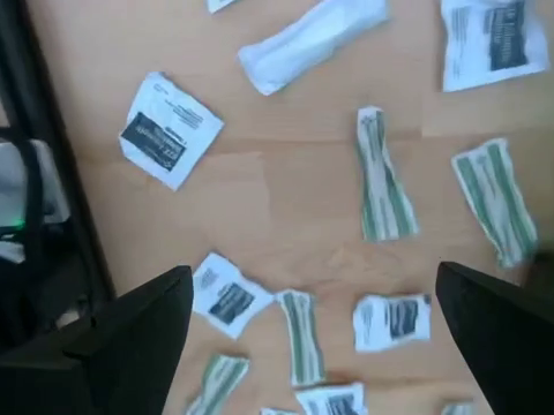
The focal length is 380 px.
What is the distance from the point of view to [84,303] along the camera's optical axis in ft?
0.814

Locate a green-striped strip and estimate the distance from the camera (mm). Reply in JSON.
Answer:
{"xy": [381, 189], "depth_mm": 228}

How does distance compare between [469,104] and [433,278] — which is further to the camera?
[433,278]

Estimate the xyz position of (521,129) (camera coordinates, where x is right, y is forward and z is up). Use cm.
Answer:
(13.9, 21.1, 4.4)

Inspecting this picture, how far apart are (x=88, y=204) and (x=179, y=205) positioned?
60 mm

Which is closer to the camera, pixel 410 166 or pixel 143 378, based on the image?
pixel 143 378

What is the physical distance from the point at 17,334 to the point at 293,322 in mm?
165

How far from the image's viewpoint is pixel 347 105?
0.210 m

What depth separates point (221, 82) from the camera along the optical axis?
0.209 meters

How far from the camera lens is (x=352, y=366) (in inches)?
11.05

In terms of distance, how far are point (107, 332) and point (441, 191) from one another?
209 millimetres

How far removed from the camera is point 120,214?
0.243 metres

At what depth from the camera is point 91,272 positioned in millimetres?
234

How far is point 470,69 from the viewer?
0.648 feet

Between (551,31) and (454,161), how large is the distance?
79 millimetres

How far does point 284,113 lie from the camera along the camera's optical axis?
8.42 inches

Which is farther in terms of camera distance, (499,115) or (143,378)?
(499,115)

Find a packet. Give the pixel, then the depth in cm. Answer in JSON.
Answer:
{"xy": [170, 130], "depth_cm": 21.7}

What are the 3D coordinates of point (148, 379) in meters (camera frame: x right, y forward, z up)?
(-0.027, 0.078, -0.036)
